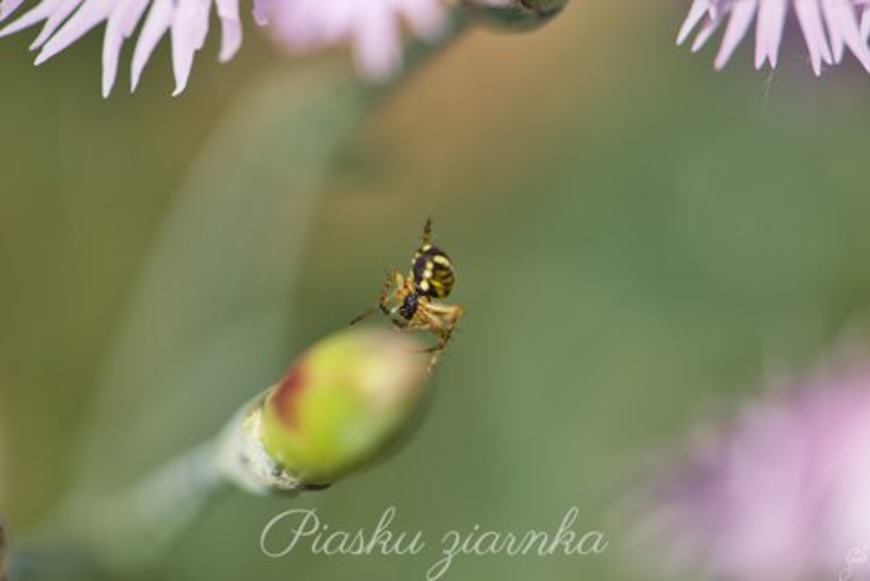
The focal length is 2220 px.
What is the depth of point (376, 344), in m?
0.106
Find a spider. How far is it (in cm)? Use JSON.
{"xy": [422, 295], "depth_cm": 10.9}
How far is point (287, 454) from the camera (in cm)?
10.9
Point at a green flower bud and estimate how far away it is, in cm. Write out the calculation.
Position in the image: (329, 413)
Opposite edges: (231, 478), (420, 351)
Apparent span = √((420 - 231)² + (478 - 351)²) = 228 px
Actual span ≈ 1.1 cm
Depth = focal length · actual span / apparent span = 2220 · 1.1 / 228 = 10.7 cm
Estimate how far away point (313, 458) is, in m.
0.107
